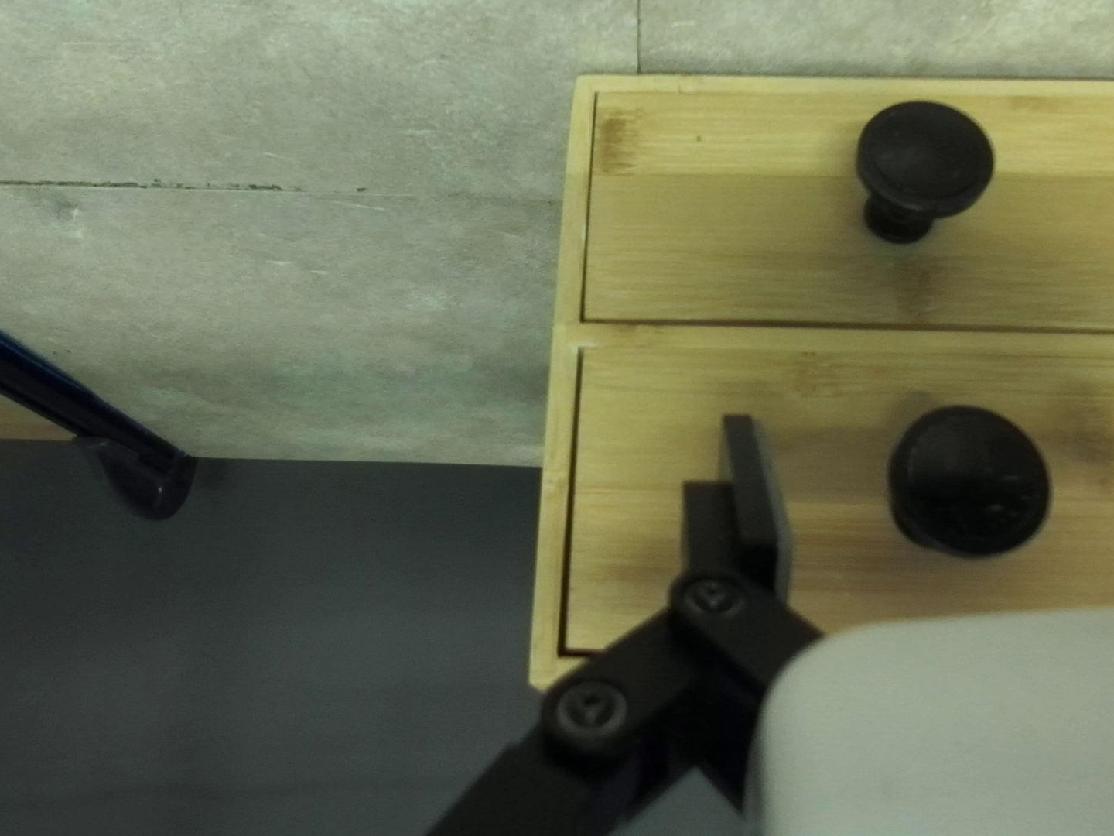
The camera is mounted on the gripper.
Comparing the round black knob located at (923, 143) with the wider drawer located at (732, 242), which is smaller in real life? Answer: the round black knob
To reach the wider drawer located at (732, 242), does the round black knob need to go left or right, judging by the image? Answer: left
